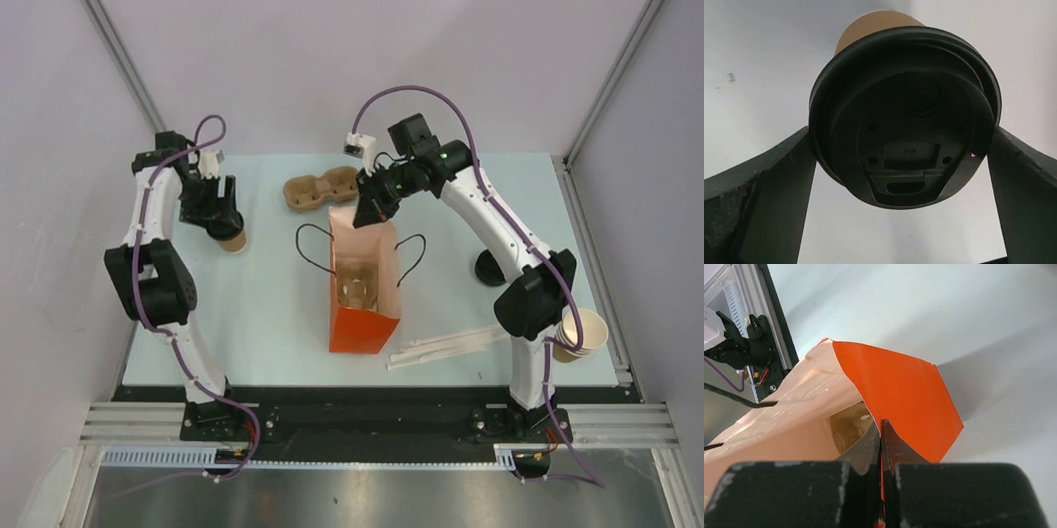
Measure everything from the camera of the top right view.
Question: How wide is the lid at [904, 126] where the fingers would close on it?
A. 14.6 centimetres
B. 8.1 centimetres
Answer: B.

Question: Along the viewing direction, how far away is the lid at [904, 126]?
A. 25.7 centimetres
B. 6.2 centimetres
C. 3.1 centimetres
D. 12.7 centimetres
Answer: D.

